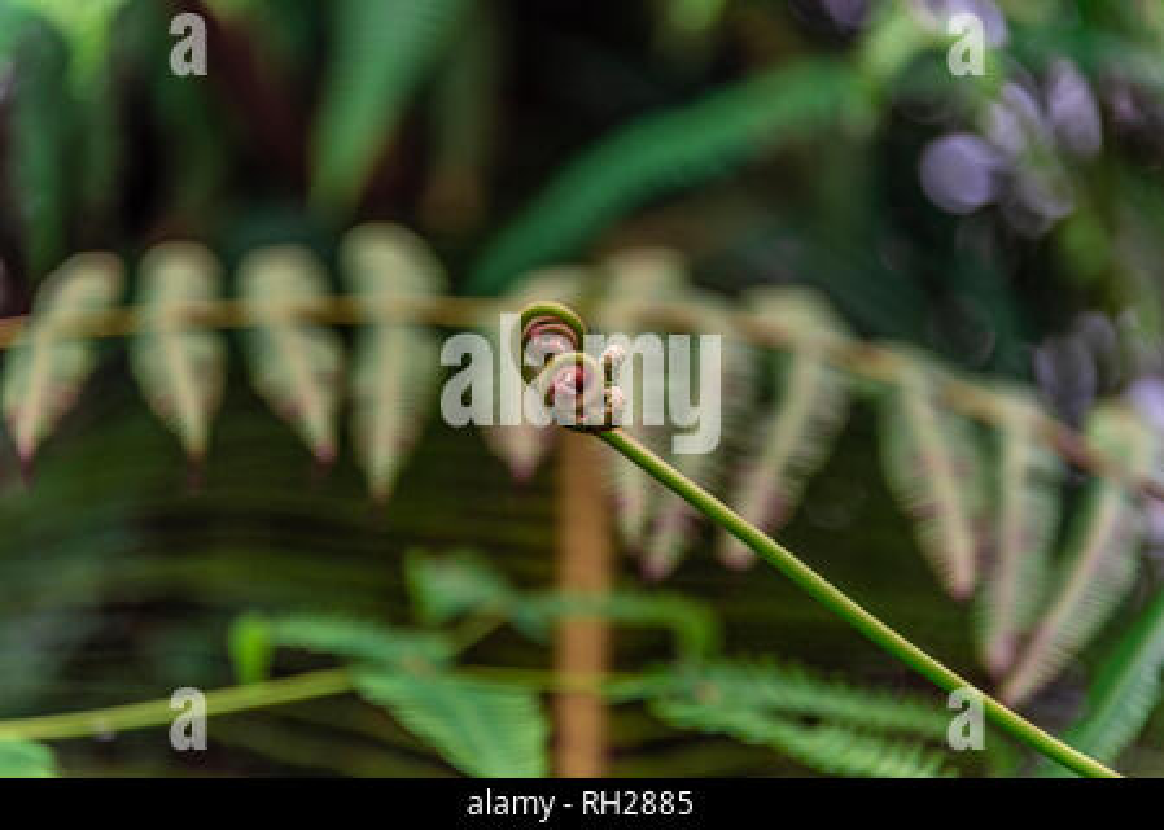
**Question:** Please report the distance between the lens and the green stem at x=854, y=608.
**Answer:** 36.3 centimeters

**Question:** Looking at the vertical brown stick, how wide is it?
**Answer:** 1.2 centimeters

**Question:** How much jaw opening does the green stem at x=854, y=608 require?
**Answer:** 0.3 centimeters

**Question:** Give the 3D distance separating the vertical brown stick at x=582, y=631 and the fern frond at x=672, y=159.
**Answer:** 15.9 centimeters

**Question:** Could you estimate how far the fern frond at x=672, y=159 is from the camera?
**Answer:** 66.1 centimeters

